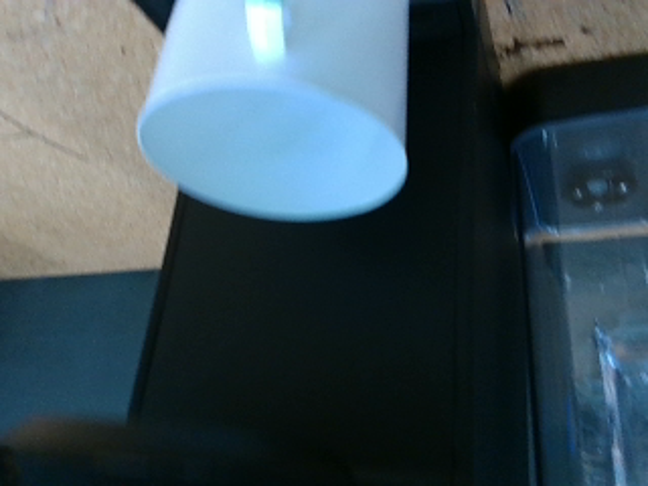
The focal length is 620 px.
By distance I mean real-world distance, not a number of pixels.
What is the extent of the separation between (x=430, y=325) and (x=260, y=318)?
58 mm

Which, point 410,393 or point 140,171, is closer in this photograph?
point 410,393

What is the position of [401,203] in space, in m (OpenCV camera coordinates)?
(0.023, -0.013, 0.210)

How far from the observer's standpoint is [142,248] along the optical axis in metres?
0.565

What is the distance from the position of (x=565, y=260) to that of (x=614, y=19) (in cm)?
10.2

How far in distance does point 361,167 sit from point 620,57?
6.31 inches

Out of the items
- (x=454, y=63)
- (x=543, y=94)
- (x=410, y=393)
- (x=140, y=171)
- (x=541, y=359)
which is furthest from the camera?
(x=140, y=171)

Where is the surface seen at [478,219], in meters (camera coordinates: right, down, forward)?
(0.048, -0.008, 0.207)

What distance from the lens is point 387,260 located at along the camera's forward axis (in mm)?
202

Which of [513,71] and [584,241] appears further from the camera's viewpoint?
[513,71]

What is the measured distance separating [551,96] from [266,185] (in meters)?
0.155

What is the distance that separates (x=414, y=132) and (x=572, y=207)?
9.3 centimetres

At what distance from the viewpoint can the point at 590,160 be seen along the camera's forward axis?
271 millimetres

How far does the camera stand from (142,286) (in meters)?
0.616

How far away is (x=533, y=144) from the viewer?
0.284 m

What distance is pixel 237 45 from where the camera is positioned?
140mm

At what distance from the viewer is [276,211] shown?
200mm

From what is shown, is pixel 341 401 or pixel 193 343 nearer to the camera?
pixel 341 401

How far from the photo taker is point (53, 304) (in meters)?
0.653

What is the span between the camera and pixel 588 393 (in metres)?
0.241

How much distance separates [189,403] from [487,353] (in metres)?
0.099

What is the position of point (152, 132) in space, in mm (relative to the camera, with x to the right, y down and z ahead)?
(-47, -29, 163)

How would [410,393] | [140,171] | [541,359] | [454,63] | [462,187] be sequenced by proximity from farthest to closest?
[140,171]
[541,359]
[454,63]
[462,187]
[410,393]
